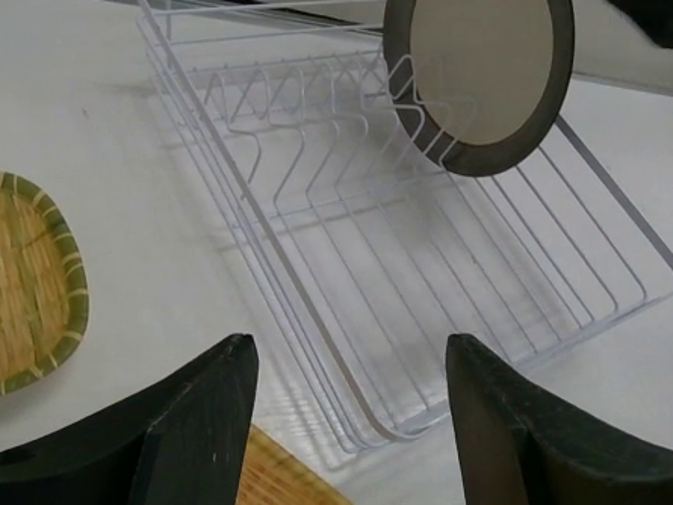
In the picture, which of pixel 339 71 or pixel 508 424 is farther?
pixel 339 71

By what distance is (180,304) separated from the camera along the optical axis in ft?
1.445

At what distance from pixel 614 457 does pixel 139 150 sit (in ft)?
1.622

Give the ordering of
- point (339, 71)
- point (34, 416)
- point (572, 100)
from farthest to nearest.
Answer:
point (572, 100)
point (339, 71)
point (34, 416)

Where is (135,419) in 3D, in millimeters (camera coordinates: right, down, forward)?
(-30, 25, 90)

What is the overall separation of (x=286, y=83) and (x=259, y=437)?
14.63 inches

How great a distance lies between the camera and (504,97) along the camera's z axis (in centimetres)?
49.4

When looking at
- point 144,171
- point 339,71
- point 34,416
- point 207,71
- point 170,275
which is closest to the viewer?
point 34,416

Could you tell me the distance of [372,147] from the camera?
1.946ft

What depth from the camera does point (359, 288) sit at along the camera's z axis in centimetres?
49.4

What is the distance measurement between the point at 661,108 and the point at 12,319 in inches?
32.83

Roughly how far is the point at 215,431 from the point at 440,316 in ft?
1.331

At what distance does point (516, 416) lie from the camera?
0.087 meters

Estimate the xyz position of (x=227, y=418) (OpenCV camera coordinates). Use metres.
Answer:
(-0.022, 0.034, 0.121)

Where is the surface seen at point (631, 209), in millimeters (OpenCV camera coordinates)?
(304, -45, 593)

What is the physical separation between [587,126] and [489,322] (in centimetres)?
36.2

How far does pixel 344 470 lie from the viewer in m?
0.404

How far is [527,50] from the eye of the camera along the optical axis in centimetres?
46.6

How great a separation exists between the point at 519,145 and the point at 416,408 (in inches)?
8.99

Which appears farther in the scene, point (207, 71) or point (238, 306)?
point (207, 71)

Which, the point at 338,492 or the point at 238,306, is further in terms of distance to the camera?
the point at 238,306

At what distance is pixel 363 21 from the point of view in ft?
2.331

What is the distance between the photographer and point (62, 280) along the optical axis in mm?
397
